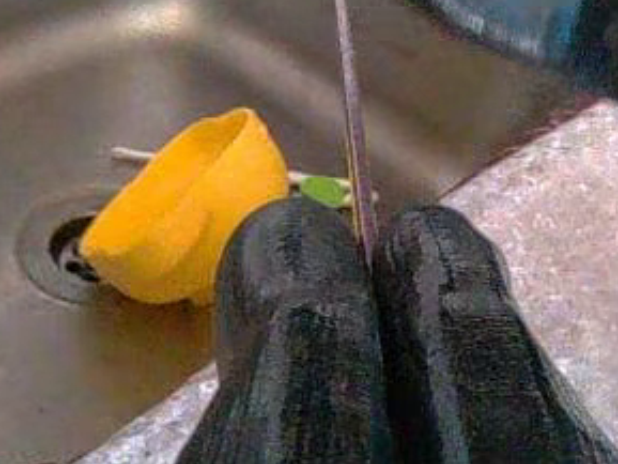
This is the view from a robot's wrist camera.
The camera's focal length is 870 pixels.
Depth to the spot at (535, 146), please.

27.9 centimeters.

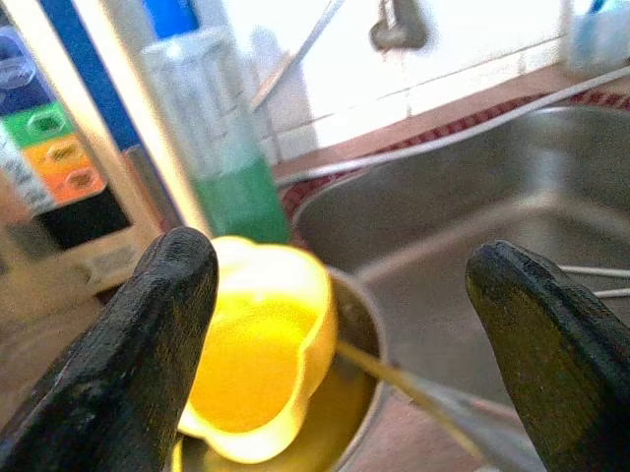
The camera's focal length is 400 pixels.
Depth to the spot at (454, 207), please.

51.7 centimeters.

